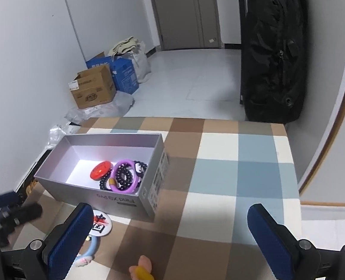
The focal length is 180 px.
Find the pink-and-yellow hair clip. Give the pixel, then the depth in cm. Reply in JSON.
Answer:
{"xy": [141, 270], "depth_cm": 14.5}

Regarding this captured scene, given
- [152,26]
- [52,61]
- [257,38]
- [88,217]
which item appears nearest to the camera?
[88,217]

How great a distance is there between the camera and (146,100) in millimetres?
1339

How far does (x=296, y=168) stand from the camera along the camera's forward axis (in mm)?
432

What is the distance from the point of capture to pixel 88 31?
1199mm

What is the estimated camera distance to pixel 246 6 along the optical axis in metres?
0.69

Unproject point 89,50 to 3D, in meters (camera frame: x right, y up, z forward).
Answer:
(-0.666, 0.732, 1.254)

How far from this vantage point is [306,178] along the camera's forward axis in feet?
1.24

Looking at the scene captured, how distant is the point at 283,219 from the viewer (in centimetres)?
17.6

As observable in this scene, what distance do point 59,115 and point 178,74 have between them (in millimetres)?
1089

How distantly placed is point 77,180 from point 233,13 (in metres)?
2.40

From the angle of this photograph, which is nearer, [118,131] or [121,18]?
[118,131]

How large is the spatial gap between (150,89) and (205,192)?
1.36 metres

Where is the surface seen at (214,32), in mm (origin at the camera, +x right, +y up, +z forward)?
(541, 1396, 2053)

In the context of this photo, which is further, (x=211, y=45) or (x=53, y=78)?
(x=211, y=45)

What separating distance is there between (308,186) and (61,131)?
4.004 feet

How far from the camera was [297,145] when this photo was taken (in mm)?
447

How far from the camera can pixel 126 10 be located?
1.60m
